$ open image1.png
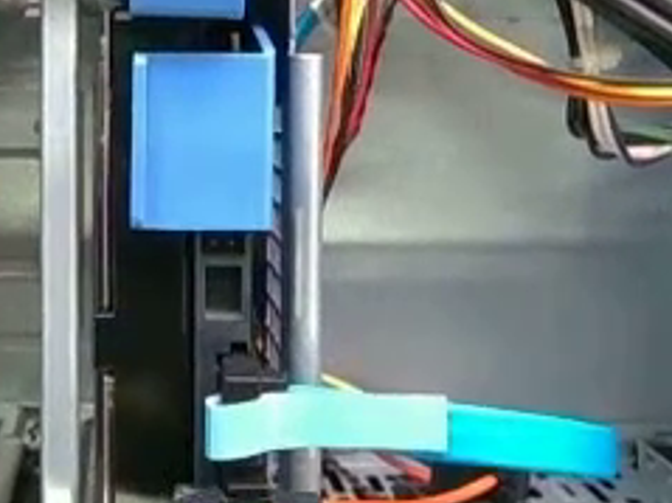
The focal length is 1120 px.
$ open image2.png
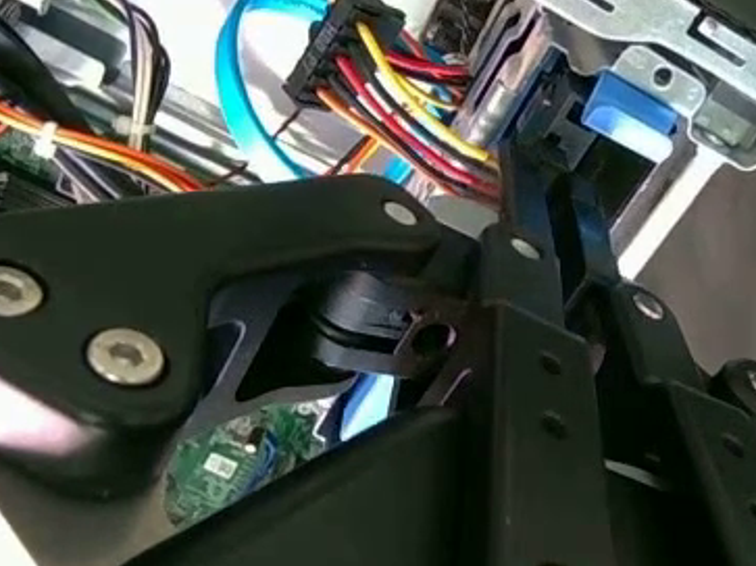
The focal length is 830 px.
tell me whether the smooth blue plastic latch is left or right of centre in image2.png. right
